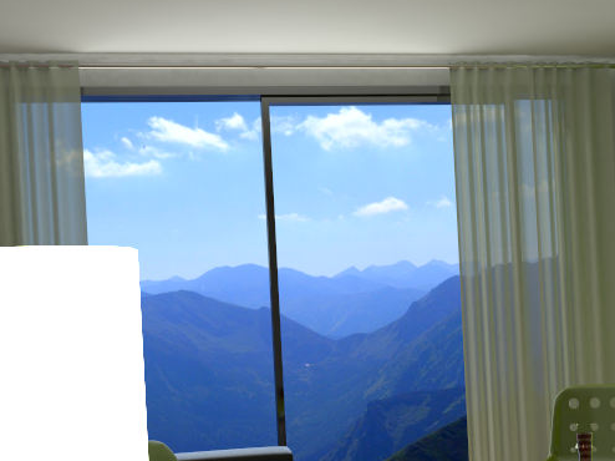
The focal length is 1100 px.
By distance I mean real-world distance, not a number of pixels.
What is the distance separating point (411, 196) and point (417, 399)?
2351 millimetres

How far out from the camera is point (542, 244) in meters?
6.64

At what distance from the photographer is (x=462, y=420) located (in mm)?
12507

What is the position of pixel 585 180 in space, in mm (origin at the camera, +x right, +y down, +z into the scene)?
(1707, -315, 6688)

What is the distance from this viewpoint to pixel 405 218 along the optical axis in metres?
12.8

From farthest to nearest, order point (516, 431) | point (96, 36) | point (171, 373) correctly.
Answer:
point (171, 373)
point (516, 431)
point (96, 36)

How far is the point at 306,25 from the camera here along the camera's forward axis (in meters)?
5.88

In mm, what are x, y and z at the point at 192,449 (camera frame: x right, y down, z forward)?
(-1286, 2452, 12469)

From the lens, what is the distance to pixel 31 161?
6318 millimetres

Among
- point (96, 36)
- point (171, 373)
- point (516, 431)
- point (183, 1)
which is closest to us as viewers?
point (183, 1)

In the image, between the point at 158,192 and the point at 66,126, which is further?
the point at 158,192

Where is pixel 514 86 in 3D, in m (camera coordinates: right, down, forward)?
(1.25, -0.87, 6.66)

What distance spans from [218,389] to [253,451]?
8462 millimetres

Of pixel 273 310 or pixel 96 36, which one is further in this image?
pixel 273 310

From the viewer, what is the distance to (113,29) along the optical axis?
19.3ft

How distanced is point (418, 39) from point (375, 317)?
6.85m

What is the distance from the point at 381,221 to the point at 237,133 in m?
1.91

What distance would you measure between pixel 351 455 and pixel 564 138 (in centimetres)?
681

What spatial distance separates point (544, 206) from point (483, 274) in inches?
22.5

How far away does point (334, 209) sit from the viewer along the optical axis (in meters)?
12.9

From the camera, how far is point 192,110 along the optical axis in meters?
12.8

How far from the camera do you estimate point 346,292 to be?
12784mm

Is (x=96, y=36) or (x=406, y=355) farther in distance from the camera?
(x=406, y=355)
